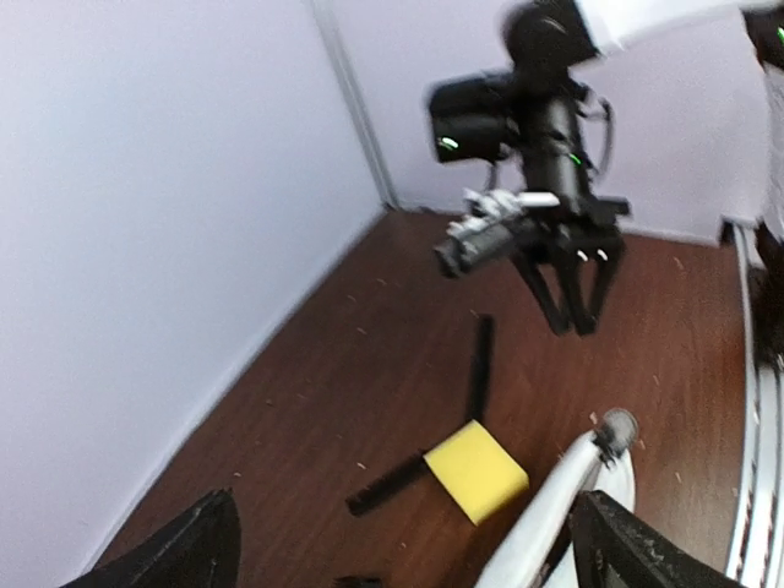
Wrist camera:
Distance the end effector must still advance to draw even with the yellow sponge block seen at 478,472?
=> The yellow sponge block seen at 478,472 is 22.0 centimeters ahead.
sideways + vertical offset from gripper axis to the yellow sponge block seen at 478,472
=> The alignment correction needed for the yellow sponge block seen at 478,472 in the tool frame is 7.2 centimeters right and 22.3 centimeters down.
